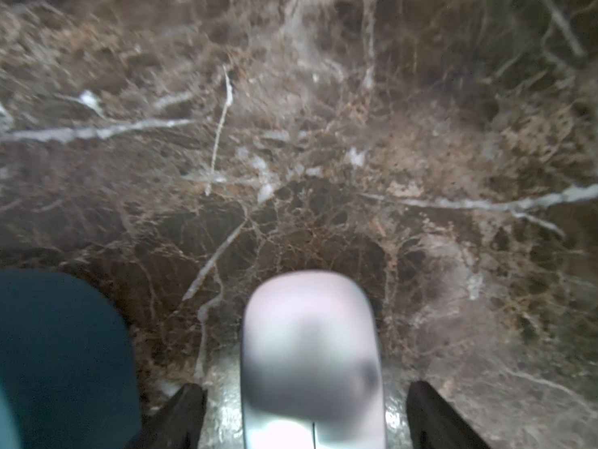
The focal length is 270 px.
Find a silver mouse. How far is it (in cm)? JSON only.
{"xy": [312, 379], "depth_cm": 10.4}
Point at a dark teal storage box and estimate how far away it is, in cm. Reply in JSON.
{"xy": [21, 358], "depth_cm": 7.1}
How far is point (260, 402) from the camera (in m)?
0.104
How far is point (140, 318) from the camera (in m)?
0.128
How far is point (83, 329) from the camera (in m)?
0.097
